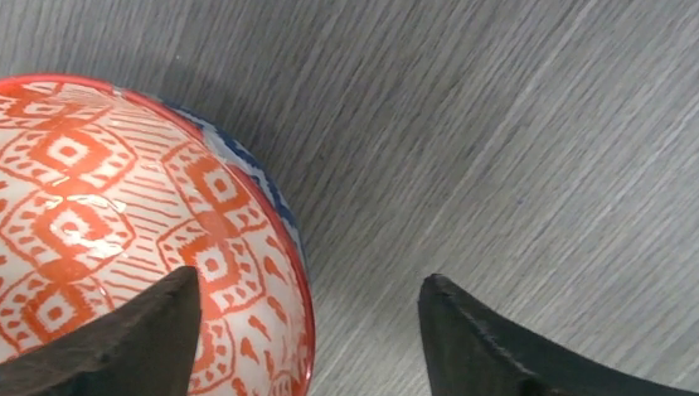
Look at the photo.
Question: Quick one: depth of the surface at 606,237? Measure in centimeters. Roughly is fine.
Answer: 16 centimeters

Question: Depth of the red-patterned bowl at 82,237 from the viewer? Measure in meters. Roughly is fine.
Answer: 0.17 meters

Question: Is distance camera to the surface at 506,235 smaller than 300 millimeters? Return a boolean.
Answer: True

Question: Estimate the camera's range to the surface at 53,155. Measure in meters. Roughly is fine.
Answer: 0.16 meters

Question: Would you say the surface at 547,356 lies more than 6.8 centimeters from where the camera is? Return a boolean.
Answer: True

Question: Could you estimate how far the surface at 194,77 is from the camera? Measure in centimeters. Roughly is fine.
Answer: 17 centimeters

